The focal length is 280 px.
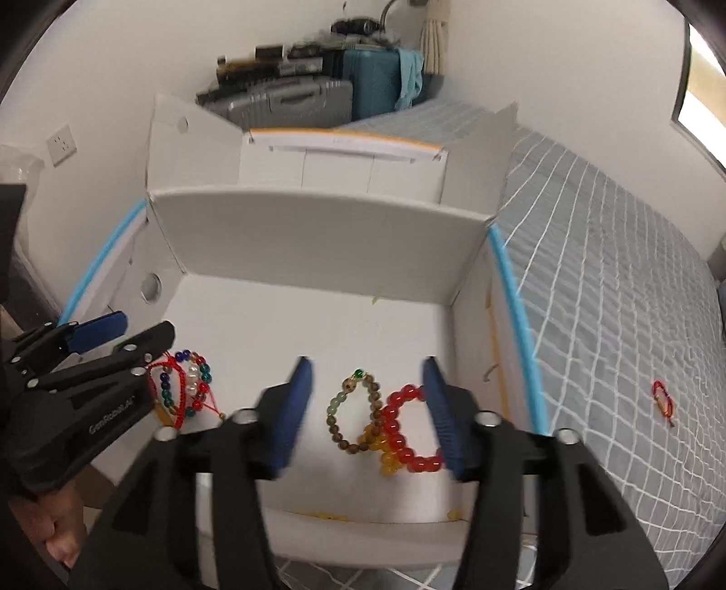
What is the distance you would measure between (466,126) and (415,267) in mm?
849

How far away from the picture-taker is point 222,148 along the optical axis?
335 mm

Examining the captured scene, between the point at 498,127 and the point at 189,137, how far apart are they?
1.149ft

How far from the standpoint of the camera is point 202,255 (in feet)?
0.883

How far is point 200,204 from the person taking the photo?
218mm

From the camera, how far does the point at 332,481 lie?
0.185 m

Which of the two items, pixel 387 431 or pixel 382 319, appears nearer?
pixel 387 431

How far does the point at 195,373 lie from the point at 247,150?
37.1 centimetres

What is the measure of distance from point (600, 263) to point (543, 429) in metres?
0.524

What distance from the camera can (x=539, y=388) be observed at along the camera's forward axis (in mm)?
127

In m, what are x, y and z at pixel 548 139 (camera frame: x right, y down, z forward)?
(0.697, -0.612, 0.801)

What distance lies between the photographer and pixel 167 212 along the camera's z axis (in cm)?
22.1

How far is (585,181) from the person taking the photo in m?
0.675

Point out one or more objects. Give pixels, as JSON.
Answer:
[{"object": "brown wooden bead bracelet", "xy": [359, 418]}, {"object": "red bead bracelet", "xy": [404, 431]}, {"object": "small red cord bracelet", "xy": [664, 404]}, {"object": "grey checked bedspread", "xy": [613, 318]}]

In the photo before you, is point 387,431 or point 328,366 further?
point 328,366

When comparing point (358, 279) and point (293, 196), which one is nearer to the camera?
point (293, 196)

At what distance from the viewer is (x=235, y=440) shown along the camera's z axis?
6.2cm

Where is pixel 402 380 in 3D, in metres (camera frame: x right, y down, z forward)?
(0.029, 0.077, 0.246)
